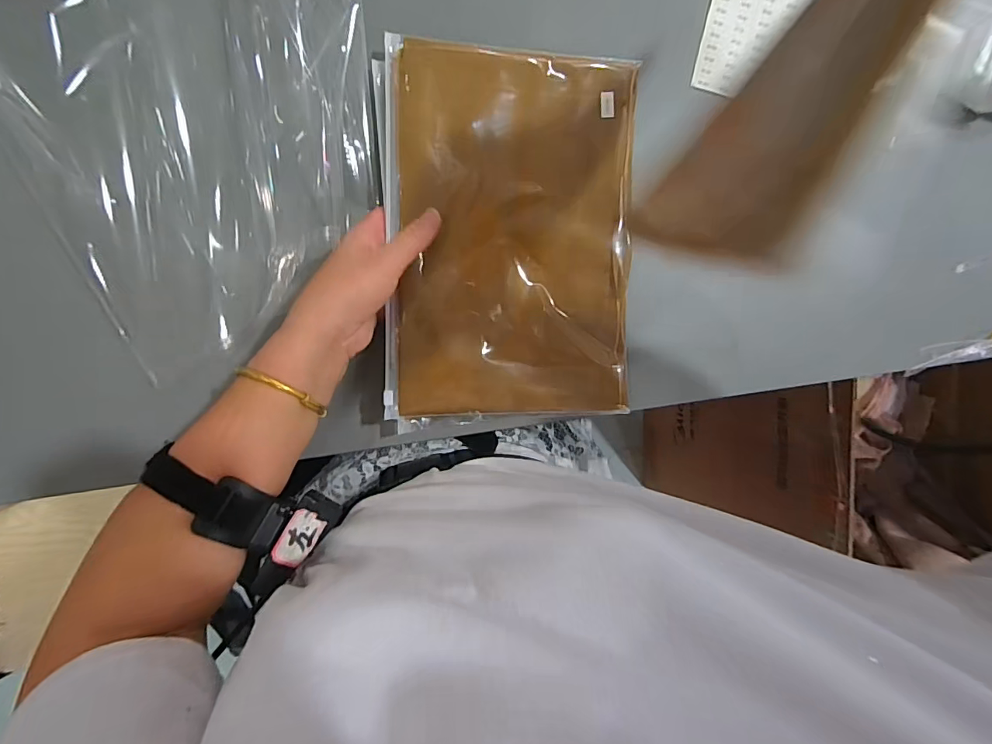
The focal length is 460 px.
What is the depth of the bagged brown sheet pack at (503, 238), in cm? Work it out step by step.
Endpoints: (508, 50), (498, 415)
Physical size ≈ 29.3 cm
Size in the image = sqrt((508 - 498)^2 + (415 - 50)^2) = 365 px
Depth = focal length * physical size / size in the image = 460 * 29.3 / 365 = 36.9 cm
